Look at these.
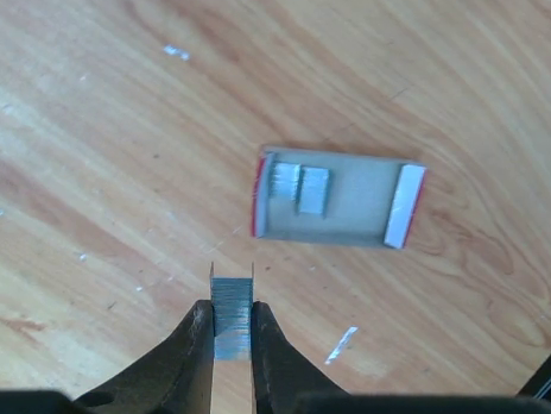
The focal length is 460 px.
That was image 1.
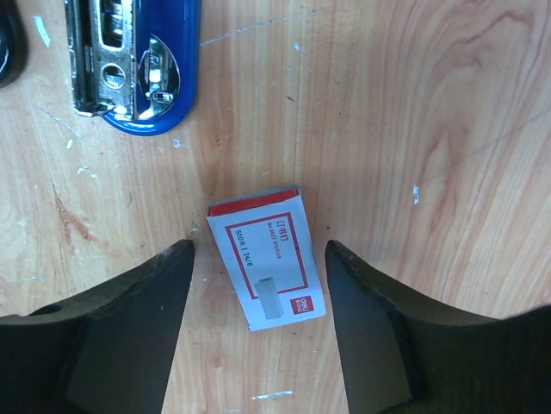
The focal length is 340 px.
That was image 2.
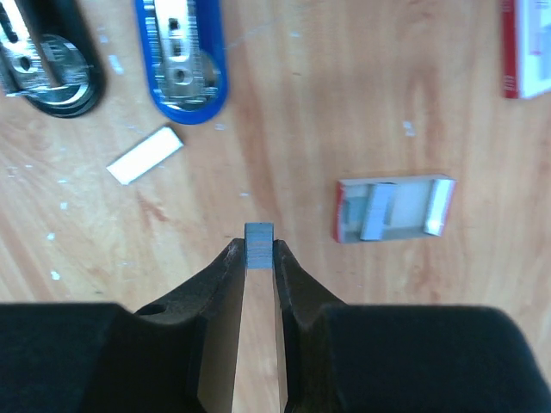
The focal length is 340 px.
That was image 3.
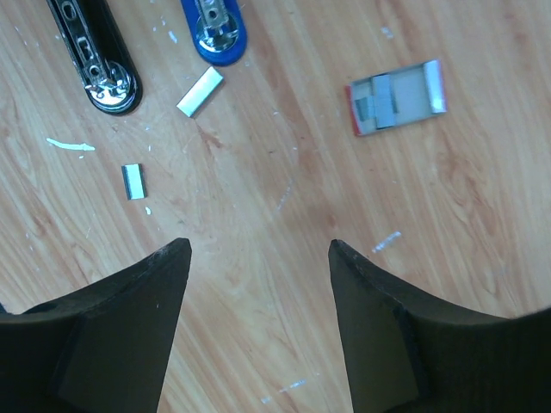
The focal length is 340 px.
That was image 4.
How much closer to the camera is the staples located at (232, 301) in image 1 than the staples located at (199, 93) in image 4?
3.5 inches.
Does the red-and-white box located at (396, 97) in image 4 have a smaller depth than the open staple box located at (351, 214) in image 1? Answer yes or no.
No.
